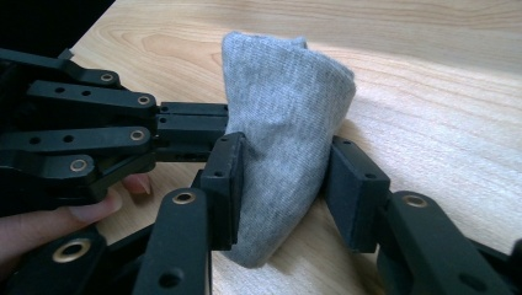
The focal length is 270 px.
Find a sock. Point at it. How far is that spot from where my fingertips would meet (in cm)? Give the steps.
Where the fingertips would meet: pixel (281, 168), depth ≈ 11.2 cm
Sock: pixel (283, 92), depth ≈ 8.4 cm
Forward = object depth - fingertip depth = 8.4 - 11.2 = -2.8 cm
Right of the fingertips ≈ -0.1 cm
Down from the fingertips ≈ -2.6 cm
Total distance = √(forward² + right² + down²) = √((-2.8)² + (-0.1)² + (-2.6)²) = 3.8 cm
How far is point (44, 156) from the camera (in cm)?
9.1
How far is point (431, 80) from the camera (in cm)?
11.0
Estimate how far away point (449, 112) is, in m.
0.10
